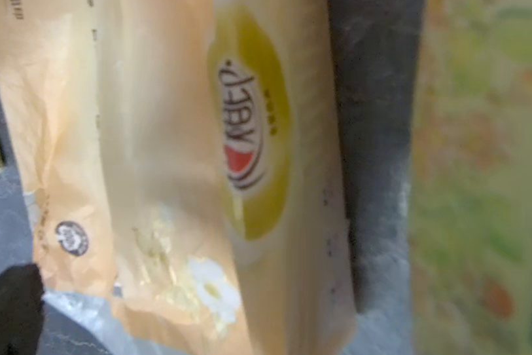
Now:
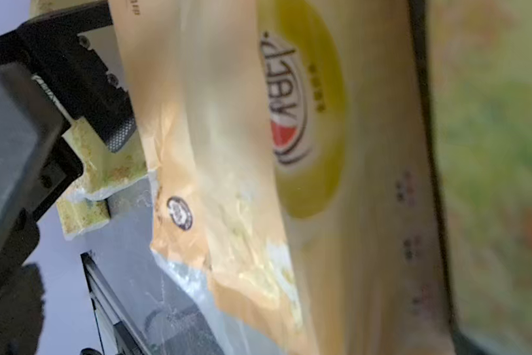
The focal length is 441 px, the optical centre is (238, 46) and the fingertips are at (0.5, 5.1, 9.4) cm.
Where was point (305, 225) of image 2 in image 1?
[257, 245]
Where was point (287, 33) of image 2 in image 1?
[246, 60]
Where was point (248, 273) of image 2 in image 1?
[166, 293]
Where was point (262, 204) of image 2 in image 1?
[185, 224]
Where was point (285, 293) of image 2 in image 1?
[206, 306]
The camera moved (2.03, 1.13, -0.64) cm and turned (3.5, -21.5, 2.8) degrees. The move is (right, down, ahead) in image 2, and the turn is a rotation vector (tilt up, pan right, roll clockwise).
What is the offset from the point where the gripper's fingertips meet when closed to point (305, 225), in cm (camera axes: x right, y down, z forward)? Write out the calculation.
Same point in image 1: (257, 245)
Lens distortion: small
With the camera's turn undone = (257, 245) rotated by (-3.5, 21.5, -2.8) degrees = (450, 295)
Disparity in x = 450 - 305 = 145 px
Pixels from centre = 450 - 238 = 212 px
Depth = (focal length · move right - pixels from centre · move ahead) / disparity = (441 · 2.03 - 212 · (-0.64)) / 145 = (895.23 - (-135.68)) / 145 = 1030.91 / 145 = 7.1 cm
Right of the camera ≈ 1.1 cm
Down from the camera ≈ 2.7 cm
Offset = (right, down, depth) - fingertips = (1.1, 2.7, 7.1) - (0.5, 5.1, 9.4) = (0.6, -2.4, -2.3) cm
Between the fingers? no
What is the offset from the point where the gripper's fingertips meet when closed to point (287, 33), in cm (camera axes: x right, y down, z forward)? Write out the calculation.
Same point in image 1: (246, 60)
Lens distortion: small
With the camera's turn undone = (246, 60) rotated by (-3.5, 21.5, -2.8) degrees = (423, 85)
Disparity in x = 423 - 287 = 136 px
Pixels from centre = 423 - 238 = 185 px
Depth = (focal length · move right - pixels from centre · move ahead) / disparity = (441 · 2.03 - 185 · (-0.64)) / 136 = (895.23 - (-118.4)) / 136 = 1013.63 / 136 = 7.5 cm
Right of the camera = (x - centre x) · depth / focal length = (287 - 238) · 7.5 / 441 = 0.8 cm
Down from the camera = (y - centre y) · depth / focal length = (33 - 46) · 7.5 / 441 = -0.2 cm
Offset = (right, down, depth) - fingertips = (0.8, -0.2, 7.5) - (0.5, 5.1, 9.4) = (0.3, -5.3, -1.9) cm
Between the fingers? no
